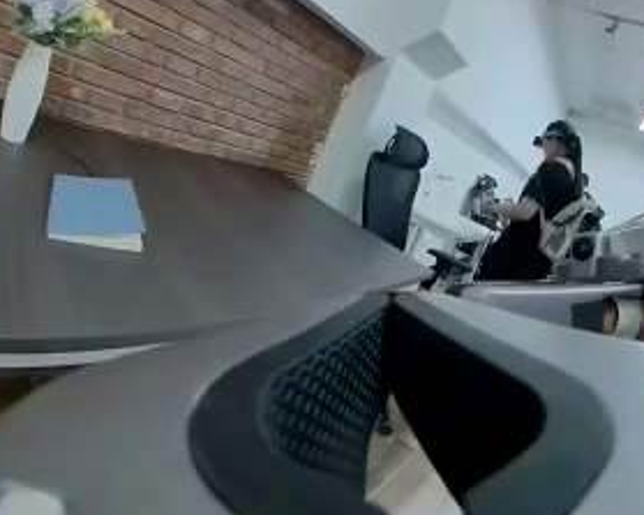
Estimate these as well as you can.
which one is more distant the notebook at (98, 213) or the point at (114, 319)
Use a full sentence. Of the notebook at (98, 213) and the point at (114, 319), the one with the larger depth is the notebook at (98, 213).
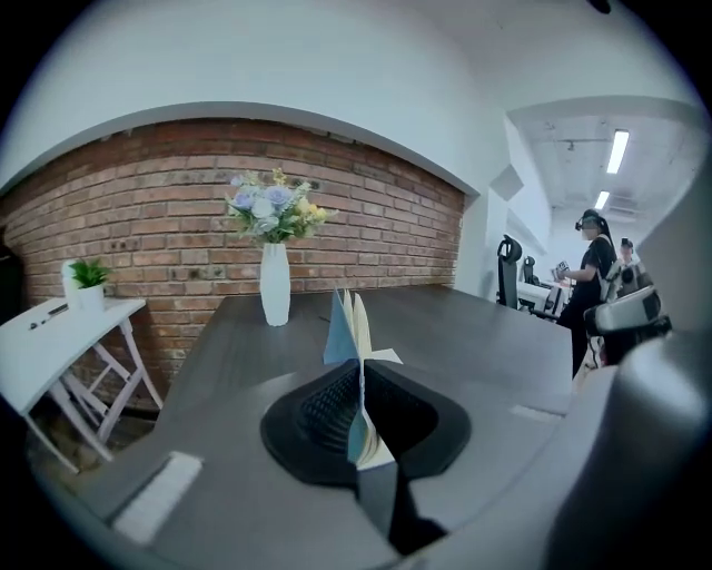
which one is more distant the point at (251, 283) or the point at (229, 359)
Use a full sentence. Of the point at (251, 283) and the point at (229, 359), the one with the larger depth is the point at (251, 283).
